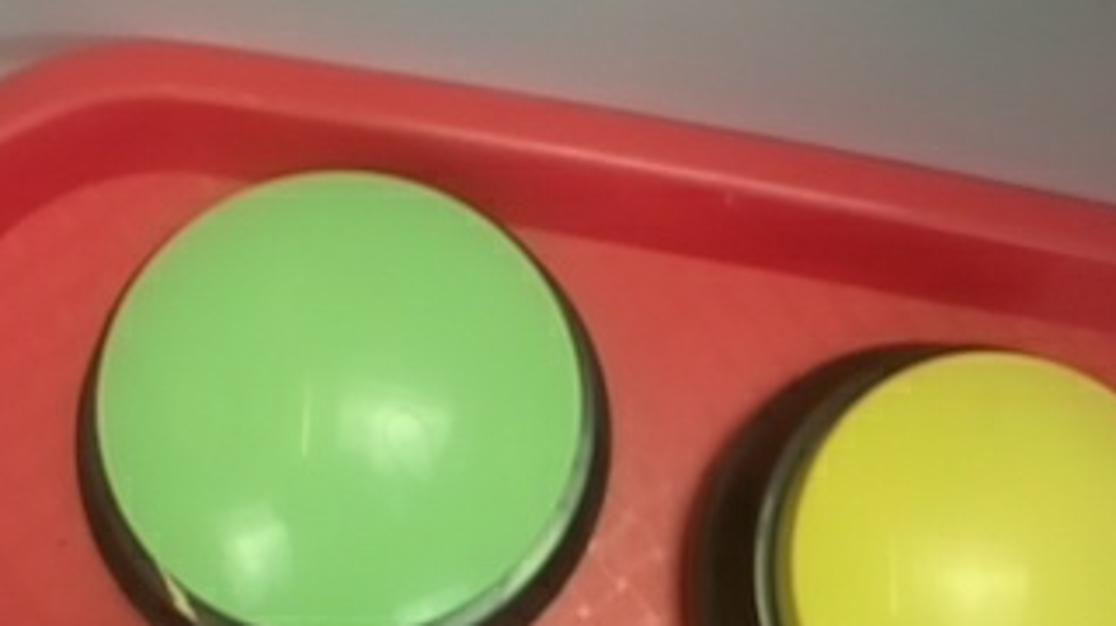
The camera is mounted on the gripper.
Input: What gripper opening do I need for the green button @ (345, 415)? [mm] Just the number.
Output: 77
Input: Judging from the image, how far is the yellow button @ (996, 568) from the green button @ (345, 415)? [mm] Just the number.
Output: 97
